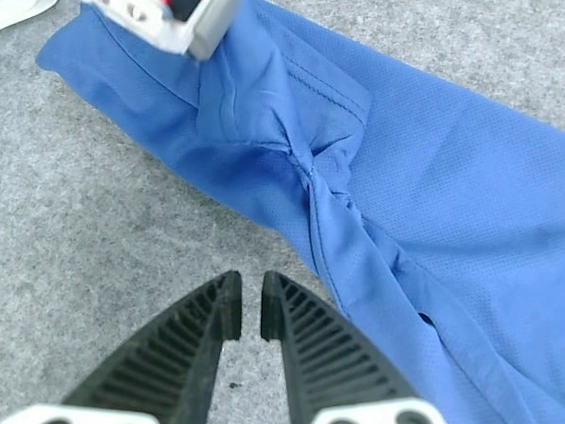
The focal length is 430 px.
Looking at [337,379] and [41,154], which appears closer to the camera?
[337,379]

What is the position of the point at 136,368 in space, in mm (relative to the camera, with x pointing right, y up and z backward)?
(-29, -31, -88)

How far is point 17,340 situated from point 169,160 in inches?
4.07

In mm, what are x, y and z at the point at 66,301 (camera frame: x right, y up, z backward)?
(-97, -40, -195)

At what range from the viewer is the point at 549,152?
20.0cm

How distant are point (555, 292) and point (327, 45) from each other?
154 millimetres

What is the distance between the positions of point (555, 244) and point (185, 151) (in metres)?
0.170

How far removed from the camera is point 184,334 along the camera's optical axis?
0.330 feet

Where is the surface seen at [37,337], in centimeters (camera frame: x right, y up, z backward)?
(-10.8, -5.5, -19.2)

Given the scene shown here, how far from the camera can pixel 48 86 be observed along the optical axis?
0.726 feet

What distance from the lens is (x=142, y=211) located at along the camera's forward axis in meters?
0.203

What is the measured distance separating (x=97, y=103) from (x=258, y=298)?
12.2 cm

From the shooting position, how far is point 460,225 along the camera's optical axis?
195 millimetres

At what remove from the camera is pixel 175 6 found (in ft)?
0.410

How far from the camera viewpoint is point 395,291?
0.159m

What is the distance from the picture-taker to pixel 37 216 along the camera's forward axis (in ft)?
0.672

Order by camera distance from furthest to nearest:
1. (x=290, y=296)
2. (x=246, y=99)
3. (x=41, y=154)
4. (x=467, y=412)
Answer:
(x=41, y=154) → (x=246, y=99) → (x=467, y=412) → (x=290, y=296)

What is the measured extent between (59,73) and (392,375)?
21.1cm

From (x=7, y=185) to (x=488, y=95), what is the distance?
0.238 meters

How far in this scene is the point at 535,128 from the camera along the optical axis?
0.671ft

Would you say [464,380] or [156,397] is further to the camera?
[464,380]

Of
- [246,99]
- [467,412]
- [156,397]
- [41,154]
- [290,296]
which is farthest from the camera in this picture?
[41,154]

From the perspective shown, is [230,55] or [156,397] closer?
[156,397]
